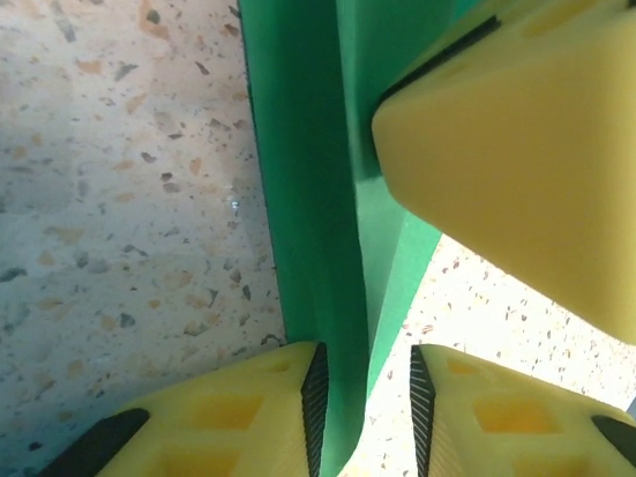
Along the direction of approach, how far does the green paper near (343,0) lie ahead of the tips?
about 1.9cm
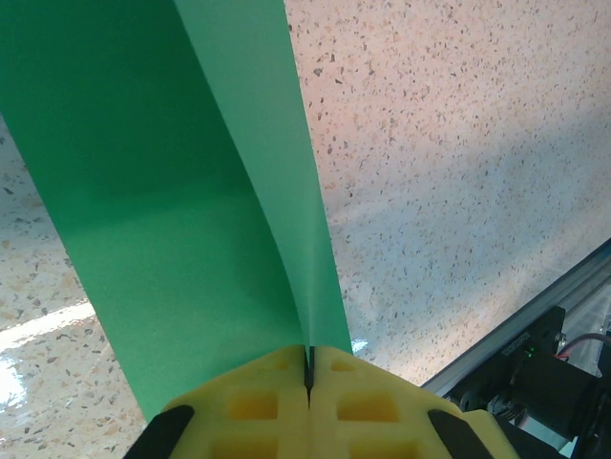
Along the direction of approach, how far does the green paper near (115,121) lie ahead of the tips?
about 5.0cm
